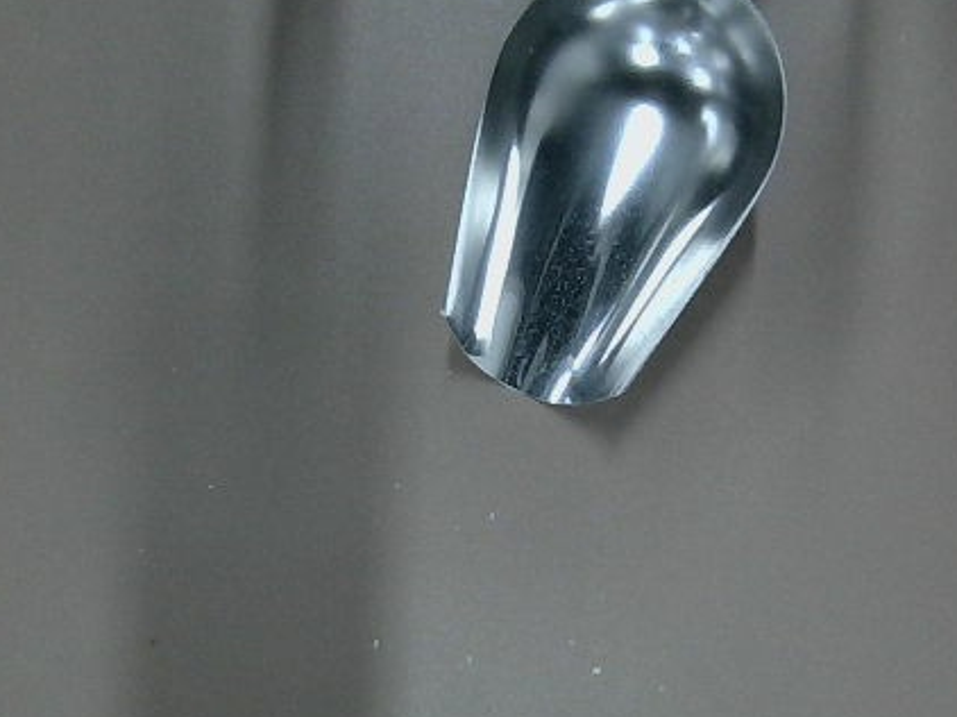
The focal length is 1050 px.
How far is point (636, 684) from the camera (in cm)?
37.7
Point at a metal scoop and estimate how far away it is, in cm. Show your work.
Pixel: (631, 125)
Endpoints: (485, 116), (751, 205)
Size in pixels = sqrt((751 - 485)^2 + (205 - 116)^2) = 280 px
Actual size: about 9.2 cm
Depth = focal length * actual size / size in pixels = 1050 * 9.2 / 280 = 34.5 cm
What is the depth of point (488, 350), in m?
0.364
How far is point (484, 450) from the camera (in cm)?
37.5
